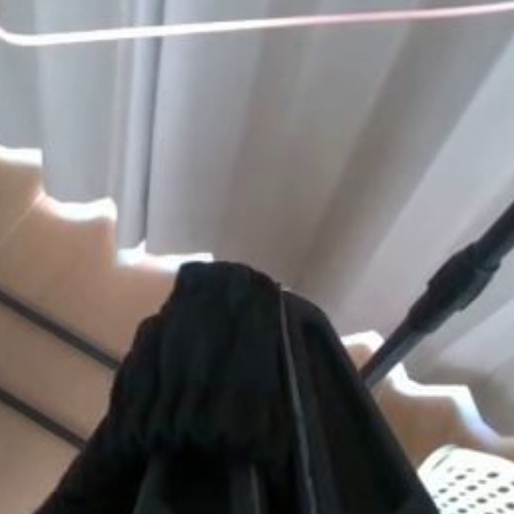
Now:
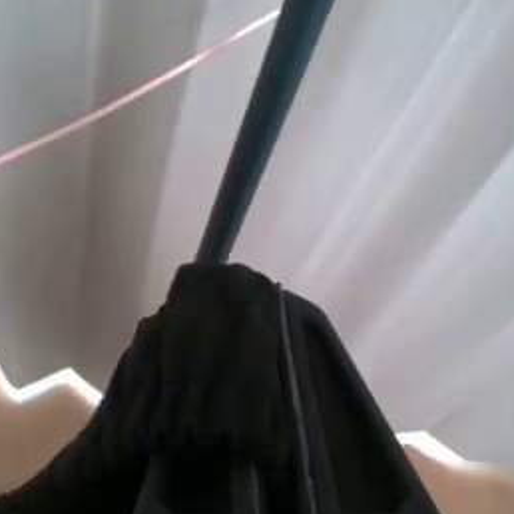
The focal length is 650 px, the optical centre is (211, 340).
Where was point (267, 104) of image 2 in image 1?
out of view
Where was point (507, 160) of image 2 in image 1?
out of view
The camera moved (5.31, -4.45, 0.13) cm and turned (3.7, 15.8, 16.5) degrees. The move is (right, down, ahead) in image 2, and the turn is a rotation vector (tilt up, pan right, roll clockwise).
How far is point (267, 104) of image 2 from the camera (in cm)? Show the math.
In image 1: out of view, so can't triangulate
Depth: about 30.5 cm
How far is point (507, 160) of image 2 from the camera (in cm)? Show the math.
In image 1: out of view, so can't triangulate
Depth: about 76.7 cm
